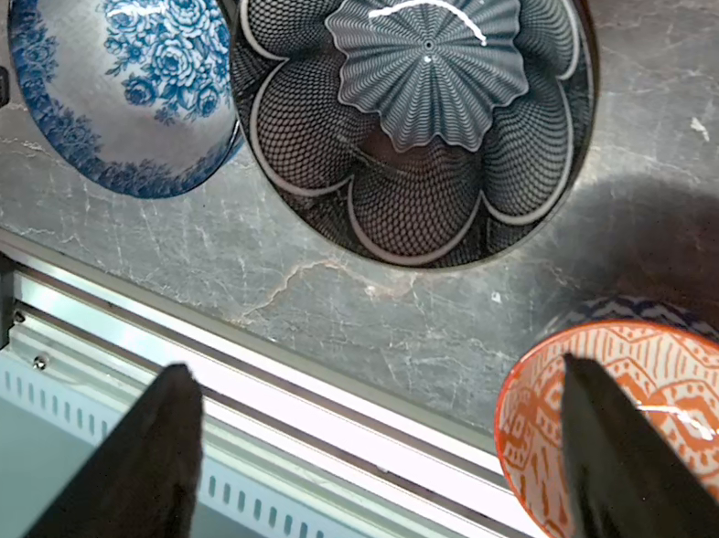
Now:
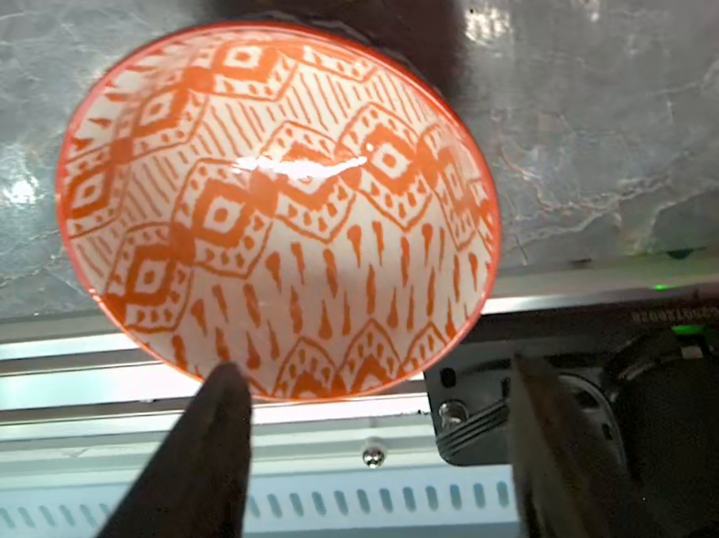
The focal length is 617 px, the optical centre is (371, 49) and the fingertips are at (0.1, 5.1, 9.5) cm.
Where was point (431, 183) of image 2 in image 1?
out of view
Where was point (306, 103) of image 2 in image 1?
[650, 355]
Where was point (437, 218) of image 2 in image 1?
out of view
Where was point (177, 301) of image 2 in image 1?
[525, 449]
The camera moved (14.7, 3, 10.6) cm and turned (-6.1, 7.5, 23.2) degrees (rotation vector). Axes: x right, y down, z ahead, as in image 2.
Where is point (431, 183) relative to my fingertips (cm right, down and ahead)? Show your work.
Match in image 1: out of view, so can't triangulate
Depth by eye ≈ 19.4 cm
Right of the camera ≈ 1.9 cm
Down from the camera ≈ 3.9 cm
From the fingertips = (right, down, depth) − fingertips = (1.9, 3.9, 19.4) − (0.1, 5.1, 9.5) = (1.8, -1.2, 9.9) cm
Between the fingers? no
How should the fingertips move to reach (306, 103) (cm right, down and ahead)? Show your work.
Match in image 1: (650, 355)
Lens distortion: small
With the camera's turn undone = (650, 355) rotated by (6.1, -7.5, -23.2) degrees = (627, 159)
Shift in x = 627 − 306 = 321 px
Pixels from centre = 627 − 371 = 256 px
Depth = (focal length × move right − pixels from centre × move ahead) ÷ shift = (617 × 14.7 − 256 × 10.6) ÷ 321 = (9069.9 − 2713.6) ÷ 321 = 6356.3 ÷ 321 = 19.8 cm
Right of the camera = (x − centre x) × depth ÷ focal length = (306 − 371) × 19.8 ÷ 617 = -2.1 cm
Down from the camera = (y − centre y) × depth ÷ focal length = (103 − 49) × 19.8 ÷ 617 = 1.7 cm
From the fingertips = (right, down, depth) − fingertips = (-2.1, 1.7, 19.8) − (0.1, 5.1, 9.5) = (-2.2, -3.4, 10.3) cm
Between the fingers? no
